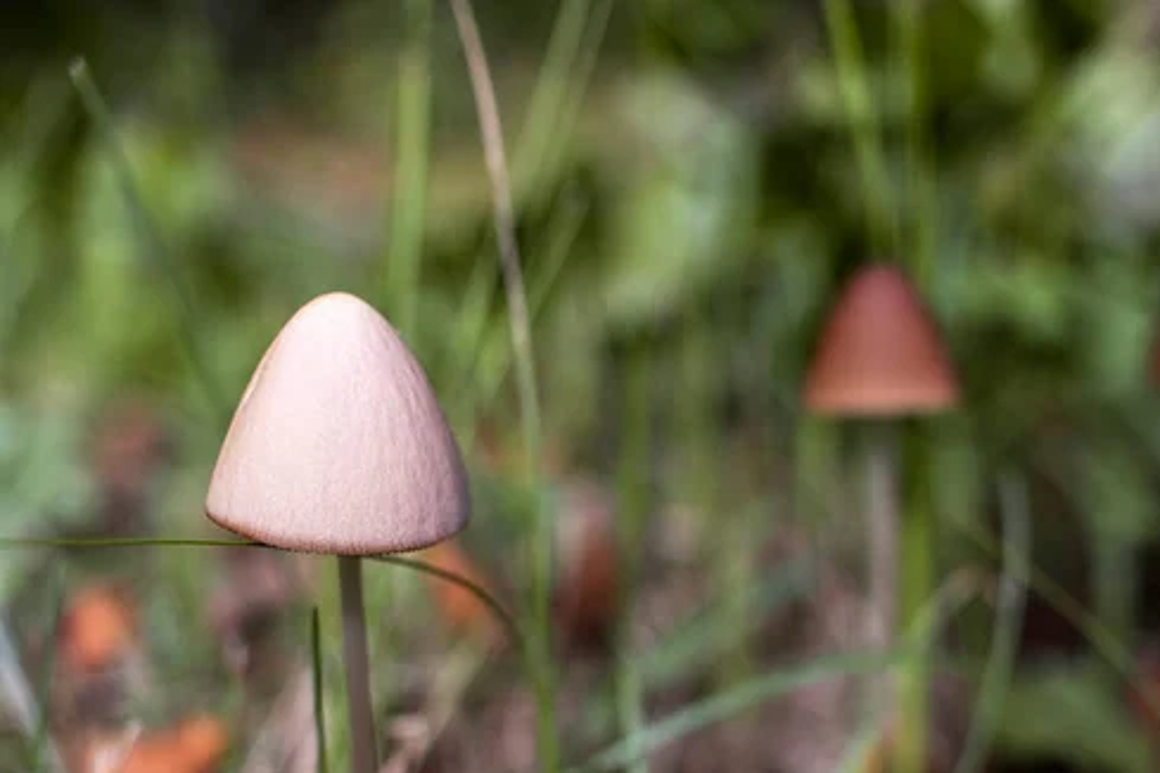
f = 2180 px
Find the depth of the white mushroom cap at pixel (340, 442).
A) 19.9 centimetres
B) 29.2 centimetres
A

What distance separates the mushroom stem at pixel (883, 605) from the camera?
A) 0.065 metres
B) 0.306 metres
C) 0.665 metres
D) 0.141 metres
B

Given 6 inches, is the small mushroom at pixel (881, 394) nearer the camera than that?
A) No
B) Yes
A

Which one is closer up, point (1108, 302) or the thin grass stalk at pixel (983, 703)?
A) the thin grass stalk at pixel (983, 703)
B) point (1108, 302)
A

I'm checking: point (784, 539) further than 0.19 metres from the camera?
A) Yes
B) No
A

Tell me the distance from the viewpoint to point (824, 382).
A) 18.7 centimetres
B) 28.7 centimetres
B

